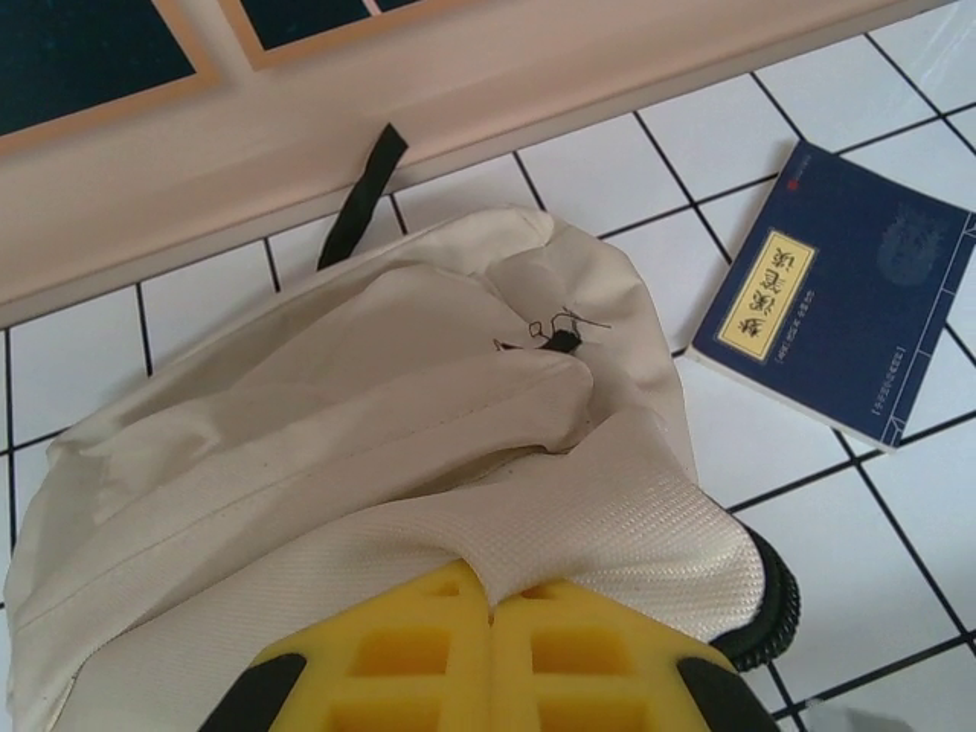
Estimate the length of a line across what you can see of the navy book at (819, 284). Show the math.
Actual size ≈ 12.7 cm
Edges: (742, 252), (939, 335)
Apparent size = sqrt((939 - 742)^2 + (335 - 252)^2) = 214 px
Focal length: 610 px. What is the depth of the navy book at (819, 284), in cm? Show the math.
Distance = focal length * actual size / apparent size = 610 * 12.7 / 214 = 36.2 cm
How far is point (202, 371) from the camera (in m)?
0.398
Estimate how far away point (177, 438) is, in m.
0.351
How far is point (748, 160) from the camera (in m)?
0.439
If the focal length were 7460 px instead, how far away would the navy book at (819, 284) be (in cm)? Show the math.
Distance = focal length * actual size / apparent size = 7460 * 12.7 / 214 = 442.7 cm
